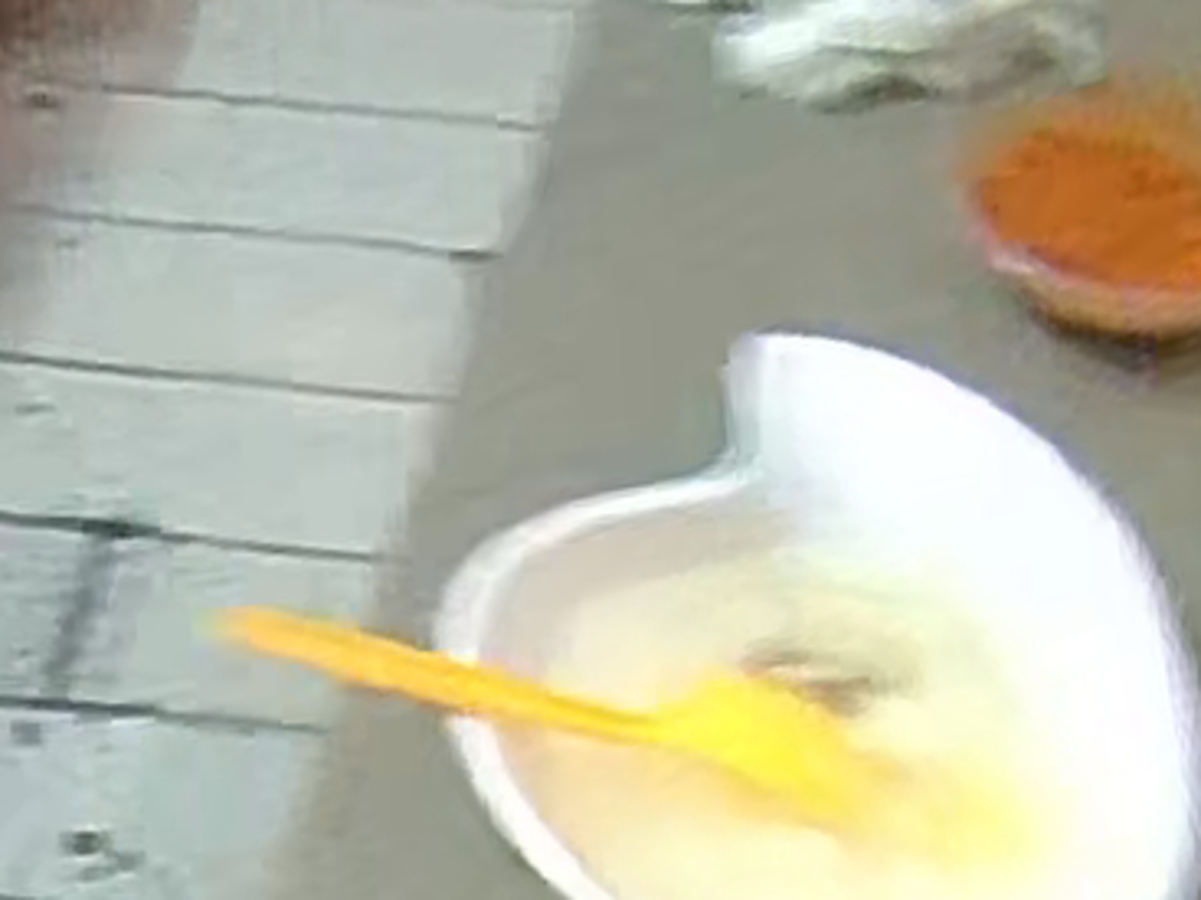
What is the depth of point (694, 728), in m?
0.391
